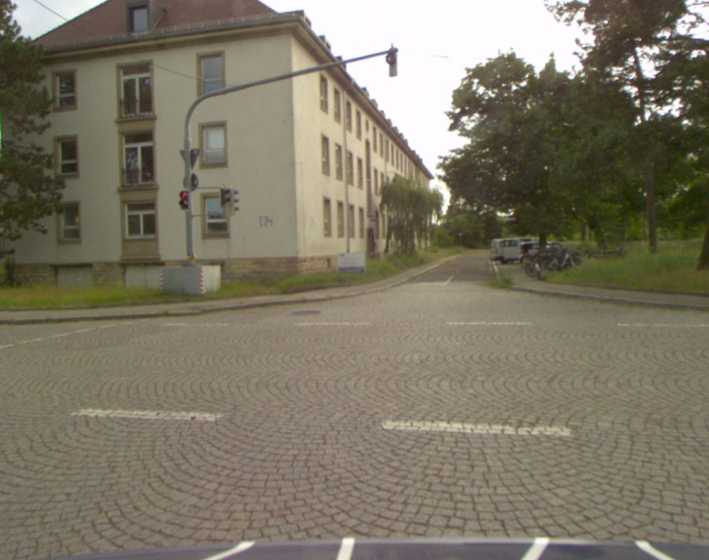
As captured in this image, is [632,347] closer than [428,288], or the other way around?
[632,347]

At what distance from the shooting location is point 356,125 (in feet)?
127

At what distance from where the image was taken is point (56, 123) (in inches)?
1162

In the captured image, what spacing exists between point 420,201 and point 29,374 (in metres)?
38.4

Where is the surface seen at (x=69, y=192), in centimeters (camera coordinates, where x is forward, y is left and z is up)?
(2961, 1495, 464)

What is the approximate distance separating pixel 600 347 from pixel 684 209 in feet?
187

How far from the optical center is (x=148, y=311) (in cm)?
1601

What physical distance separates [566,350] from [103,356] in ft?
23.6

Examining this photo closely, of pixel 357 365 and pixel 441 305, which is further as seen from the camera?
pixel 441 305

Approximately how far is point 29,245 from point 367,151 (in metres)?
23.2

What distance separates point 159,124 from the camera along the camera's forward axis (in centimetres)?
2811

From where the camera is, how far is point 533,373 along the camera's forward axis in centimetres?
730

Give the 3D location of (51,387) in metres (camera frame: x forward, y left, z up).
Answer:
(7.24, 3.83, -1.34)

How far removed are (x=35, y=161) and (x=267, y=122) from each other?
37.6 feet

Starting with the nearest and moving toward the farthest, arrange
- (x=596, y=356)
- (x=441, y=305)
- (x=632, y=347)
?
(x=596, y=356) → (x=632, y=347) → (x=441, y=305)

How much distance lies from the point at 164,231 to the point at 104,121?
21.5 ft

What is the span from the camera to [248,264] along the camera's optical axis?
90.4 feet

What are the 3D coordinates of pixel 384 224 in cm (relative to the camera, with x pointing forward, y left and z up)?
(4834, -248, 483)

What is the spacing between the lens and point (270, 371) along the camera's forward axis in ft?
24.9

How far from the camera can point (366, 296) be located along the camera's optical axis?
2020cm

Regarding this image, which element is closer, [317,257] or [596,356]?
[596,356]

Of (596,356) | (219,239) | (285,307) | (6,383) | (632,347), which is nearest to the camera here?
(6,383)

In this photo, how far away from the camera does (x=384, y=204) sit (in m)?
44.4
